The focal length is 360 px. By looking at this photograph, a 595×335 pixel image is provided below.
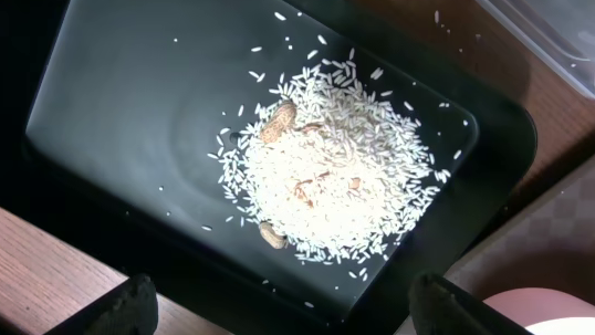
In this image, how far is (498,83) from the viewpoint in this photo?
0.678 feet

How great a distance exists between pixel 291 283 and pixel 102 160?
14.9 cm

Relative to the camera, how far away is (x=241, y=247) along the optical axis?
0.24 m

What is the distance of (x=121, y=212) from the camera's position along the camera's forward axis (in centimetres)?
23.6

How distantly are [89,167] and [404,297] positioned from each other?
0.21m

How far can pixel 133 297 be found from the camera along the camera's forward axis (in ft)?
0.27

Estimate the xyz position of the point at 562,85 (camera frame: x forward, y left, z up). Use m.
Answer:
(0.206, -0.148, 0.046)

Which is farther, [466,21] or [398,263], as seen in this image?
[398,263]

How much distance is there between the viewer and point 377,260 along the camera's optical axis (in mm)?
236

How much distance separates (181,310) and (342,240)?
0.422 feet

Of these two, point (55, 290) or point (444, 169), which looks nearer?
point (444, 169)

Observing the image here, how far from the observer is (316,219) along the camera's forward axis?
0.22m

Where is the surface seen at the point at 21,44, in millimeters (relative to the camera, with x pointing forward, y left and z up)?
(195, 158, 70)

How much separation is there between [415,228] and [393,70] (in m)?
0.10

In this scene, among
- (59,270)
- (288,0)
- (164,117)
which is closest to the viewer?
(288,0)

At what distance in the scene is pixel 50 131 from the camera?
22.4cm

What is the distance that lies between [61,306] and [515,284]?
1.053 feet

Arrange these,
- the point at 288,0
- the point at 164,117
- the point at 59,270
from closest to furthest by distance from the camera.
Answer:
the point at 288,0, the point at 164,117, the point at 59,270

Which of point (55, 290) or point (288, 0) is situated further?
point (55, 290)

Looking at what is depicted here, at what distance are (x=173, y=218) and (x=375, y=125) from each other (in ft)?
0.47

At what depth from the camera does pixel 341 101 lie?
20.7 centimetres

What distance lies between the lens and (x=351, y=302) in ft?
0.81

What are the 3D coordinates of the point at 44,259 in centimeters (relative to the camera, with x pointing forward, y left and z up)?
(25.2, 18.5, -6.7)
